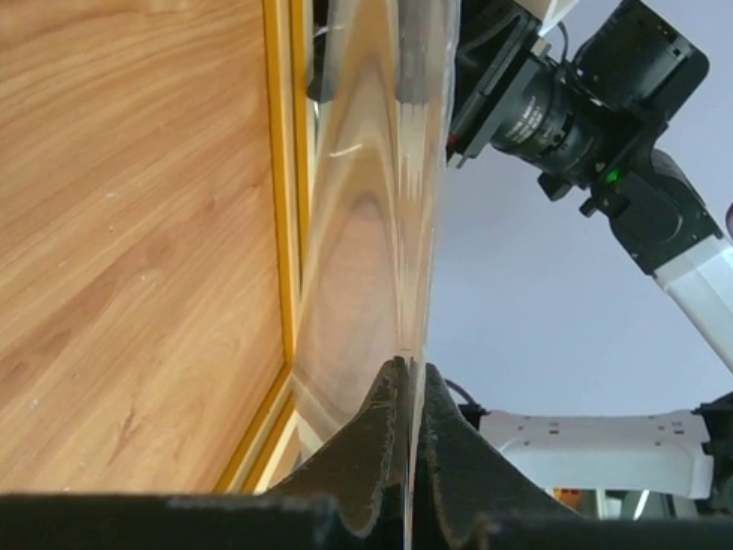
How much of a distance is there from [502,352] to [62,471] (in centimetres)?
74.2

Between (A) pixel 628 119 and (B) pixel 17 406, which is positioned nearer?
(B) pixel 17 406

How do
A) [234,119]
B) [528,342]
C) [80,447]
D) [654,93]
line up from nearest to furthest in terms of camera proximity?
[80,447] < [234,119] < [654,93] < [528,342]

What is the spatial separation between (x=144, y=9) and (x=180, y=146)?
56 millimetres

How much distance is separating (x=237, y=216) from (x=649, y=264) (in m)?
0.29

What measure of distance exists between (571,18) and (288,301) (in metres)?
0.45

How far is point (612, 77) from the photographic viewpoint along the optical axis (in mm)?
402

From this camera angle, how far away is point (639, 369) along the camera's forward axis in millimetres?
861

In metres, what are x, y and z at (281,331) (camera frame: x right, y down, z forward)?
(-0.057, 0.039, 0.447)

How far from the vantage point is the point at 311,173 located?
1.304 feet

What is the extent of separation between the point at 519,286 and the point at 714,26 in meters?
0.37

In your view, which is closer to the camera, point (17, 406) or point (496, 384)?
point (17, 406)

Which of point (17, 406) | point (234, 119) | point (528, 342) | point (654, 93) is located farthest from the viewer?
point (528, 342)

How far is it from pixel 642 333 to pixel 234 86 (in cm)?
68.8

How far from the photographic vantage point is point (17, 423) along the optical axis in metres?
0.20

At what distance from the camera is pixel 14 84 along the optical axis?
18.5 cm

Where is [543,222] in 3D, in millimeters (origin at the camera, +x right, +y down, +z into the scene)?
(219, -65, 789)

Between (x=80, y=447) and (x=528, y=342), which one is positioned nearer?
(x=80, y=447)

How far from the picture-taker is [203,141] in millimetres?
299

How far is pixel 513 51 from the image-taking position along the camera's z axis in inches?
14.50

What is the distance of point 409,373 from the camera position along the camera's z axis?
0.416ft

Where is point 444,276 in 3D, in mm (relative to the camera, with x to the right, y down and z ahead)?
(106, 2, 863)

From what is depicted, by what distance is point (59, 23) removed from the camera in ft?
0.65
